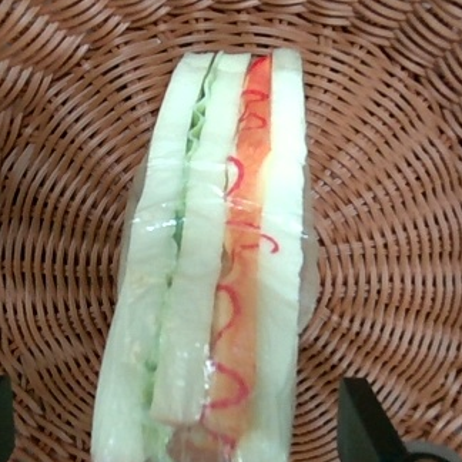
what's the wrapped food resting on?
a brown wicker basket
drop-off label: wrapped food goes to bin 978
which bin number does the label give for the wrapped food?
The label says bin 978.
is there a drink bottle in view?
no, no bottle
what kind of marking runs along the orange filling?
There are red squiggly lines along it.
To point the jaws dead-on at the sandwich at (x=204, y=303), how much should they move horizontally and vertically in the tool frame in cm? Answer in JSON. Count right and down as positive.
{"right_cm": 0.8, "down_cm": -3.1}
